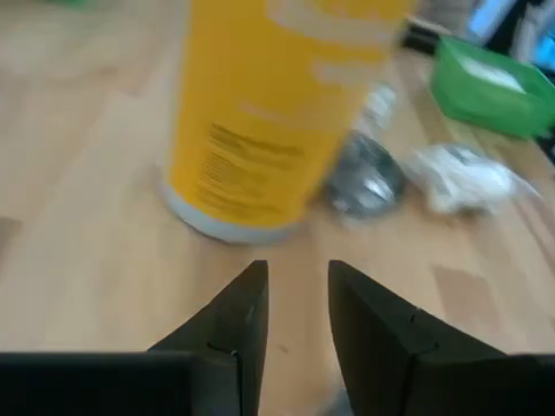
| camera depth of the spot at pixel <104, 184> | 9.4 in. |
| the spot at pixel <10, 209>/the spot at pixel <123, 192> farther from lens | The spot at pixel <123, 192>. |
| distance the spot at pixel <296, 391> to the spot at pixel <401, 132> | 12.1 in. |
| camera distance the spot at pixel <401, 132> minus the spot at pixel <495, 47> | -7.3 in. |
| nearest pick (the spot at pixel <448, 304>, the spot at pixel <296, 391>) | The spot at pixel <296, 391>. |
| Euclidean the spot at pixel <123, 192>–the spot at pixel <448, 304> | 9.0 in. |
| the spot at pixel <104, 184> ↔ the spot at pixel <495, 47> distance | 24.4 in. |
